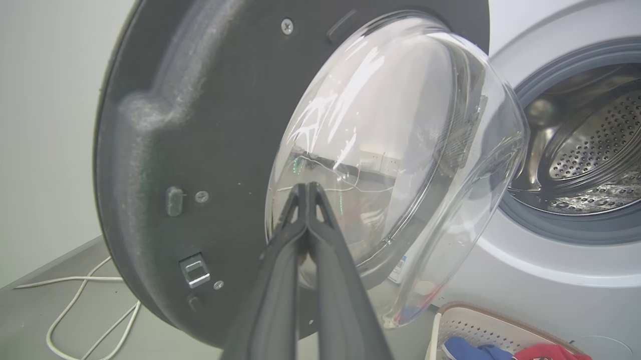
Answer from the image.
The spot at pixel (89, 338) is how far from the camera?
A: 21.4 in B: 15.0 in C: 7.4 in D: 10.5 in
Answer: A
Is the spot at pixel (543, 184) less than 30 in from the camera?
A: No B: Yes
Answer: B
Which is more close to camera, the spot at pixel (538, 325) or the spot at pixel (576, 195)?
A: the spot at pixel (538, 325) B: the spot at pixel (576, 195)
Answer: B
What is the distance between the spot at pixel (533, 182) and the spot at pixel (535, 128), measured point to point?
A: 0.5 in B: 2.0 in C: 4.2 in D: 1.0 in
Answer: C
At what distance from the camera does the spot at pixel (574, 206) appear?
A: 24.4 in B: 16.9 in C: 35.2 in D: 50.8 in
Answer: B
Depth of the spot at pixel (533, 182) from the viewer?
A: 17.5 in B: 38.1 in C: 3.7 in D: 8.1 in
Answer: A
Between the spot at pixel (543, 184) and the spot at pixel (538, 325), what's the distance?
A: 5.5 in B: 8.4 in C: 12.9 in D: 3.6 in
Answer: C
